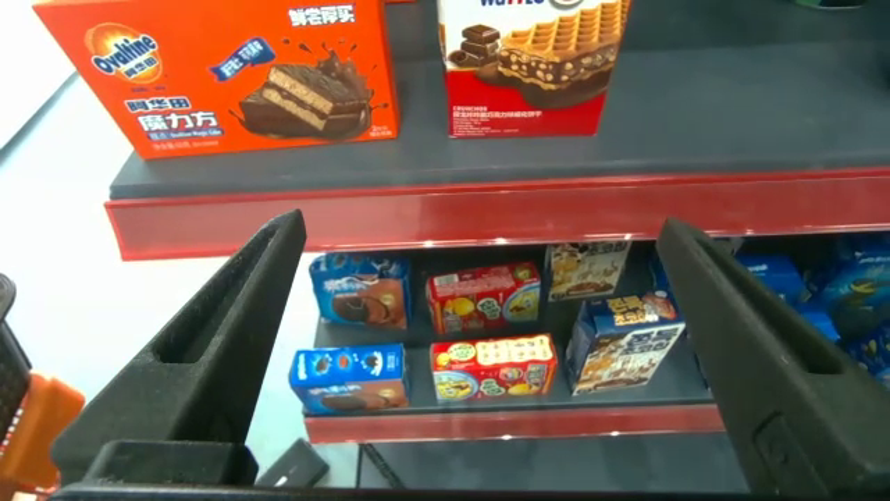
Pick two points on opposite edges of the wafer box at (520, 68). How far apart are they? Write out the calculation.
Actual size ≈ 9.3 cm
Edges: (445, 68), (612, 68)
Apparent size = 612 - 445 = 167 px
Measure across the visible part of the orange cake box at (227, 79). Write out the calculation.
Actual size ≈ 17.4 cm
Edges: (84, 79), (392, 79)
Apparent size = 392 - 84 = 308 px
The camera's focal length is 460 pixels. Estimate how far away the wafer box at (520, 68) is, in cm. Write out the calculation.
Depth = focal length × actual size / apparent size = 460 × 9.3 / 167 = 25.6 cm
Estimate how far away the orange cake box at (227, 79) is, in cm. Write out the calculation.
Depth = focal length × actual size / apparent size = 460 × 17.4 / 308 = 26.0 cm
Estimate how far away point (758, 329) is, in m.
0.09
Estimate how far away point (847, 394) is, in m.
0.08
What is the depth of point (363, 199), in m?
0.28
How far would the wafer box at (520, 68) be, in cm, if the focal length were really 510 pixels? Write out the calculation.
Depth = focal length × actual size / apparent size = 510 × 9.3 / 167 = 28.4 cm
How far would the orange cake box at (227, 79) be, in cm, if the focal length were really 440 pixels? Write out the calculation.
Depth = focal length × actual size / apparent size = 440 × 17.4 / 308 = 24.9 cm
